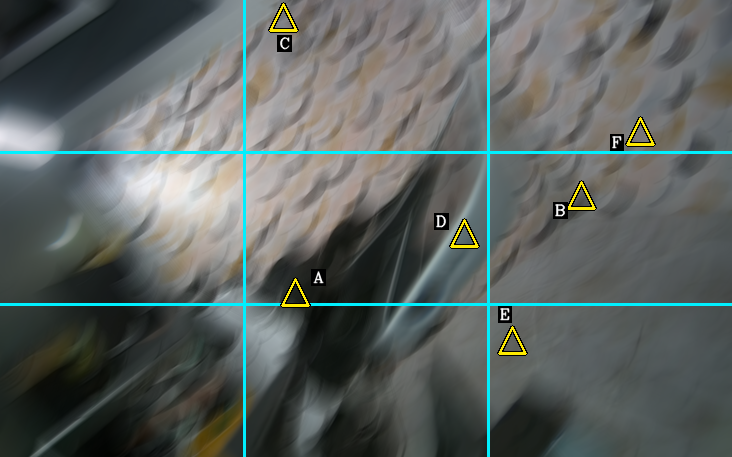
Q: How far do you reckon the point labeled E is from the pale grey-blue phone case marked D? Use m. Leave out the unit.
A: 0.561
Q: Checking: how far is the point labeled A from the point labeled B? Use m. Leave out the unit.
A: 0.847
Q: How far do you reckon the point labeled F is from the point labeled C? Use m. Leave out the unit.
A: 0.905
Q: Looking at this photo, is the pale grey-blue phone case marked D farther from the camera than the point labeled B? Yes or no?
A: No
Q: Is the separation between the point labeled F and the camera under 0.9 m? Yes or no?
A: Yes
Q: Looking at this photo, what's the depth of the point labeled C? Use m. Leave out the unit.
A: 0.737
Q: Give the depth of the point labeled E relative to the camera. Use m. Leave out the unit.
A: 0.501
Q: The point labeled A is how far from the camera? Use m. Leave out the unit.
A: 0.249
